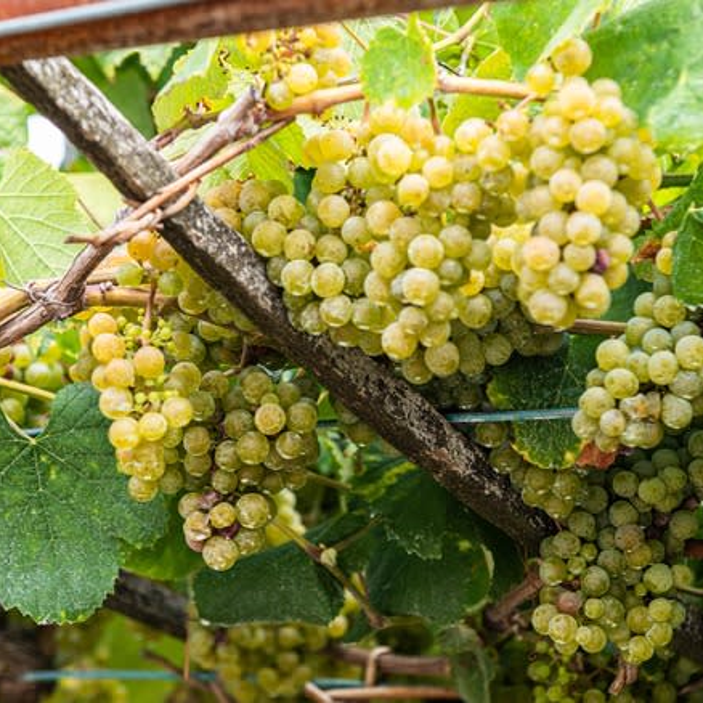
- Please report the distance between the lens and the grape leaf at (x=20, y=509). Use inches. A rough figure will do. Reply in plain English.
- Relative to the camera, the grape leaf at (x=20, y=509) sits at a depth of 37 inches.
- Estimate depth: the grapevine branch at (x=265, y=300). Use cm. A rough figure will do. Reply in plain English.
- The estimated depth of the grapevine branch at (x=265, y=300) from the camera is 82 centimetres.
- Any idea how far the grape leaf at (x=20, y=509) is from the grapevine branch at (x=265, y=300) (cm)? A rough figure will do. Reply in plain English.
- The vector from the grape leaf at (x=20, y=509) to the grapevine branch at (x=265, y=300) has a length of 19 centimetres.
